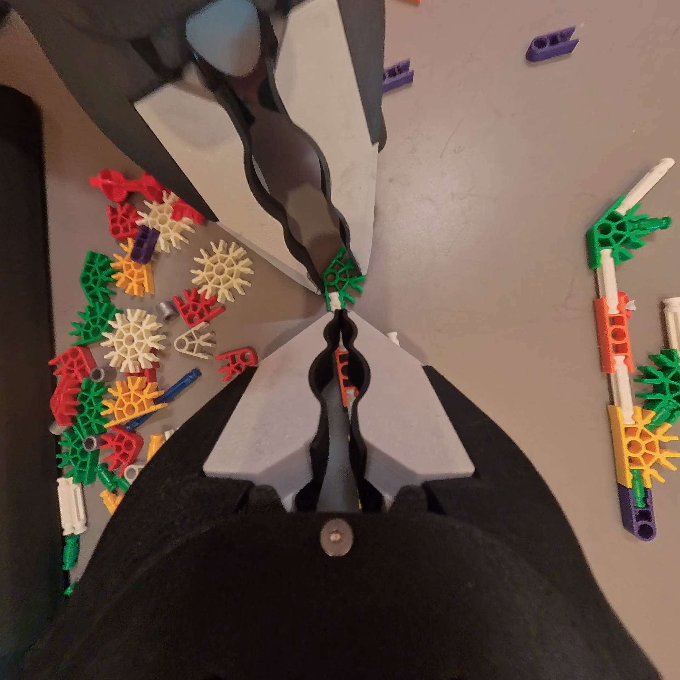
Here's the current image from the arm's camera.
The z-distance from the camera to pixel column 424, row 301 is six inches.
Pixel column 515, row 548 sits two inches from the camera.
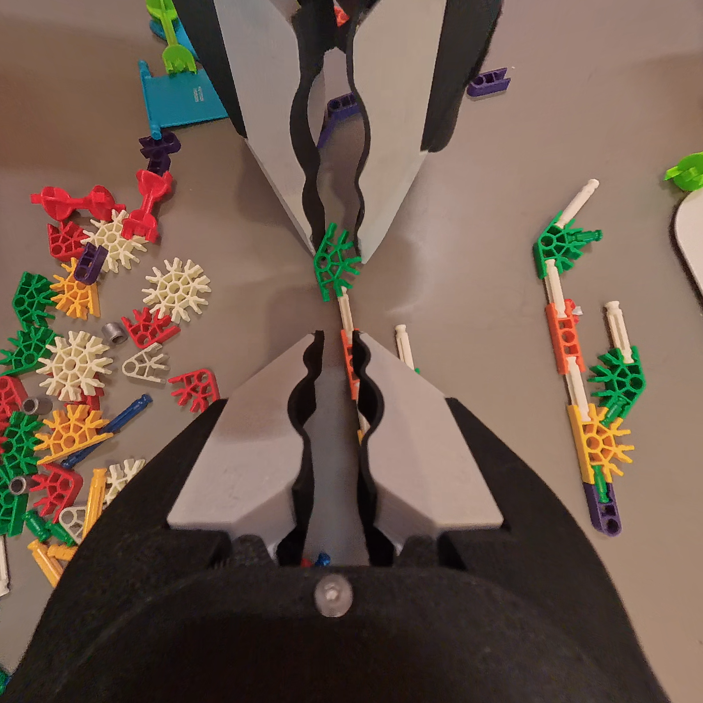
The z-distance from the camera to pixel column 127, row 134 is eight inches.
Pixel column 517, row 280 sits seven inches from the camera.
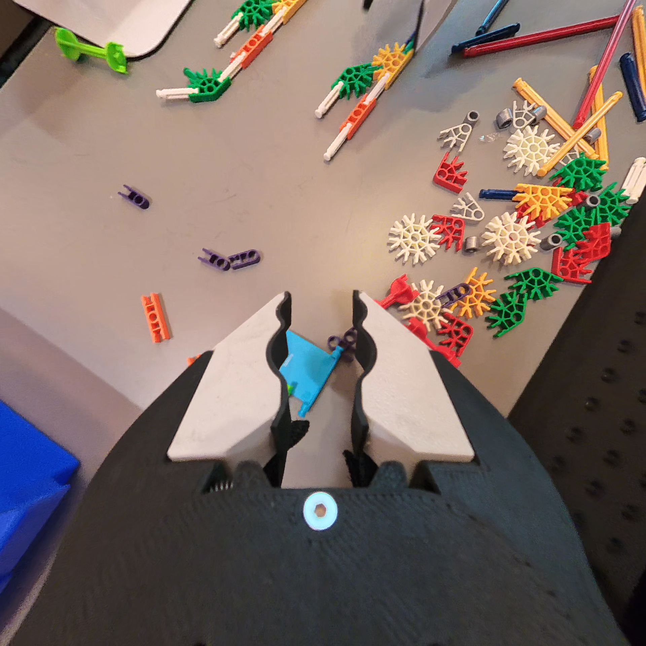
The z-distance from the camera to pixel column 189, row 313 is eight inches.
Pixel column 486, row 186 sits eight inches from the camera.
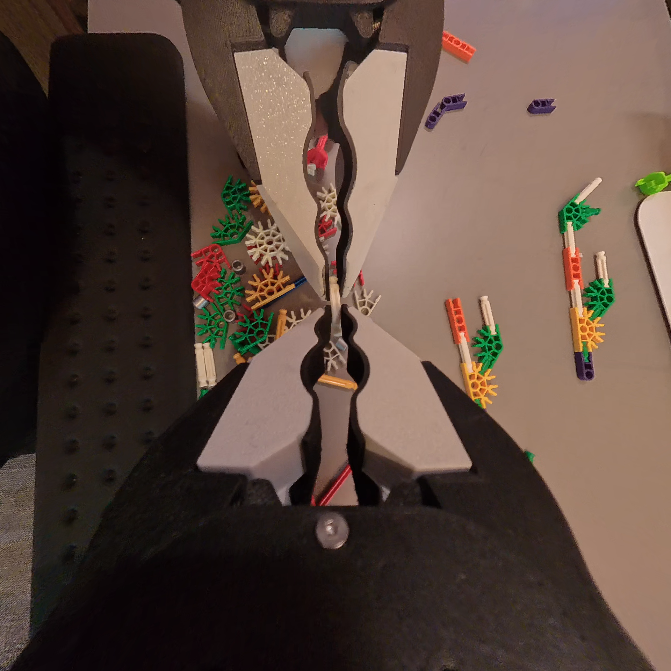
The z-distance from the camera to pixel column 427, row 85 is four inches.
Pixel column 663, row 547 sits nine inches from the camera.
